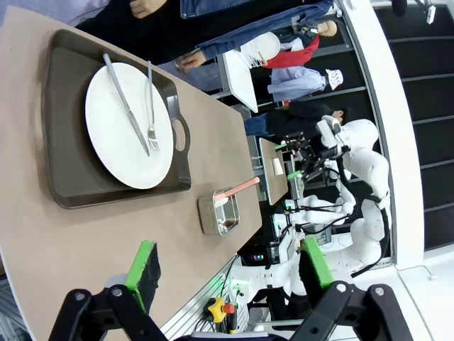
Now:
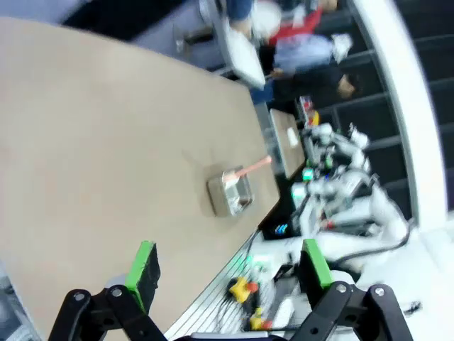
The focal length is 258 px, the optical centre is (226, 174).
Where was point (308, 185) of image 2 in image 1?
[290, 216]
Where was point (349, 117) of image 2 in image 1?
hidden
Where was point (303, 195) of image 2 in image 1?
[284, 224]
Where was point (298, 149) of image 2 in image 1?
[282, 179]
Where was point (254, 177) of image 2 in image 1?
[241, 200]
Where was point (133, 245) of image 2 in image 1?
[124, 251]
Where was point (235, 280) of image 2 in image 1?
[214, 300]
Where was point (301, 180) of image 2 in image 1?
[283, 210]
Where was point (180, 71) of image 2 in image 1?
[183, 89]
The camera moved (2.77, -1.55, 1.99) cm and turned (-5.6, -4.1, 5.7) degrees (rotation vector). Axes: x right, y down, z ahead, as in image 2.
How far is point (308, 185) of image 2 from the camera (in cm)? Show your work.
In image 1: (290, 216)
Lens distortion: small
Corrected for the turn = (290, 216) rotated by (5.6, 4.1, -5.7) degrees = (312, 184)
Disparity in x = 312 - 308 = 4 px, too small to triangulate
Depth by eye ≈ 222.1 cm
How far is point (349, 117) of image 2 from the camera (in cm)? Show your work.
In image 1: hidden, so can't triangulate
Depth by eye ≈ 349.3 cm
